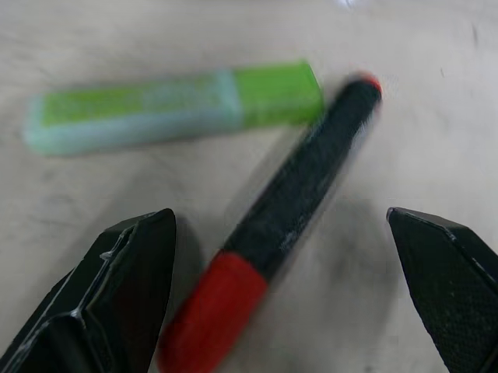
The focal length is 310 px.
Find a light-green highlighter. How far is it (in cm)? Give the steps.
Position in the image: (70, 122)
Edge pixels: (25, 128), (320, 89)
Span in pixels = √((320 - 25)² + (128 - 89)²) = 298 px
Physical span ≈ 10.4 cm
Distance from the camera = focal length × physical span / span in pixels = 310 × 10.4 / 298 = 10.8 cm
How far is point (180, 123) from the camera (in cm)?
10.9
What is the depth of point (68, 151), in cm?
10.5
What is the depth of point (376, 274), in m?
0.096
